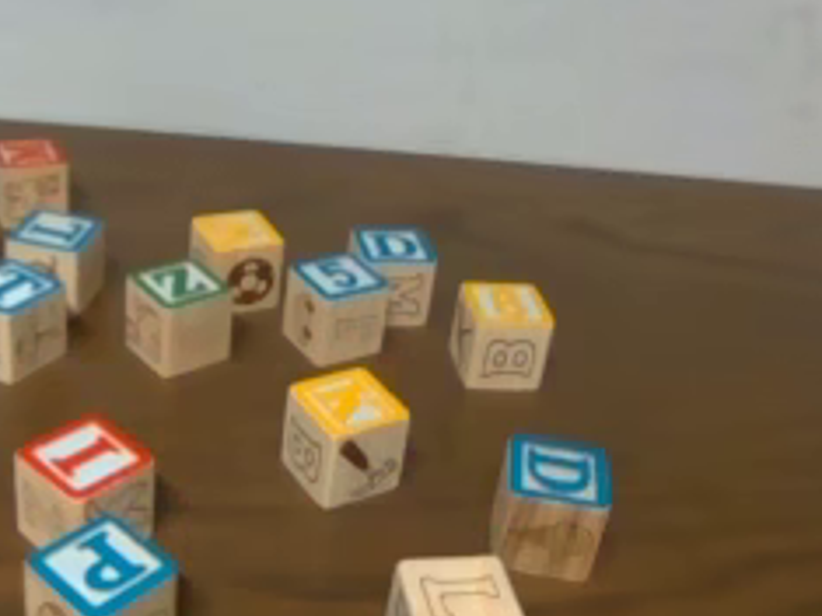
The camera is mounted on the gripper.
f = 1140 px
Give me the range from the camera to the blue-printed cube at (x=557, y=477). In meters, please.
0.345 m
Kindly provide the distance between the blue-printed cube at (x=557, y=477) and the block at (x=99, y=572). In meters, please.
0.141 m
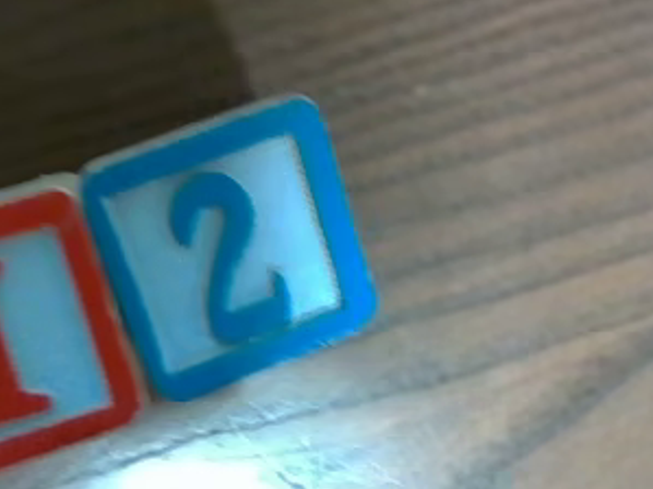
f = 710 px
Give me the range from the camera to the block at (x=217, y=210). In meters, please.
0.084 m
